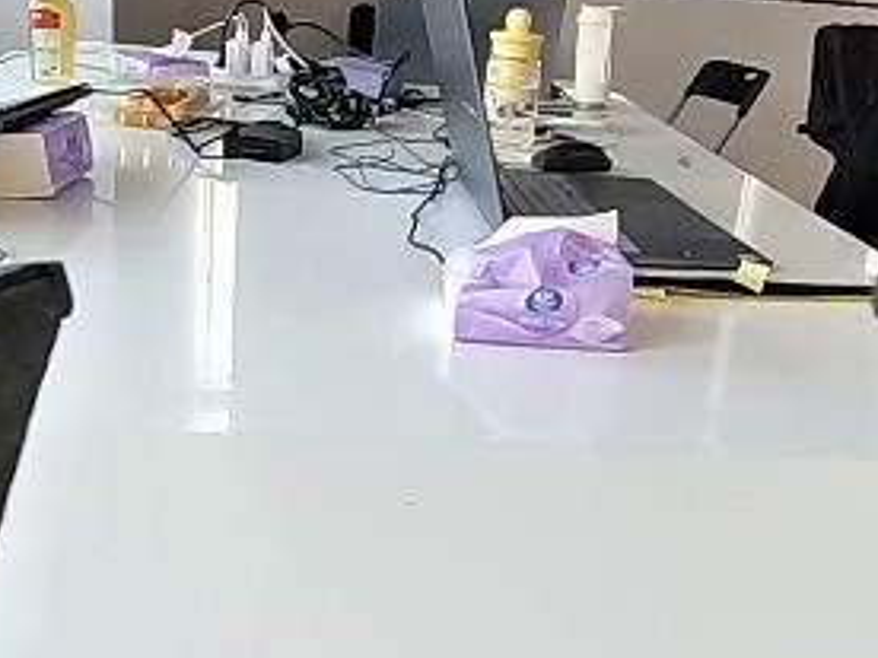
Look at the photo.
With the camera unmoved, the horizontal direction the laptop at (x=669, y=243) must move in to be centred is left.
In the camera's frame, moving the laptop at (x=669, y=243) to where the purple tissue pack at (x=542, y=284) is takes 12.6 centimetres left, 2.5 centimetres down and 23.9 centimetres back.
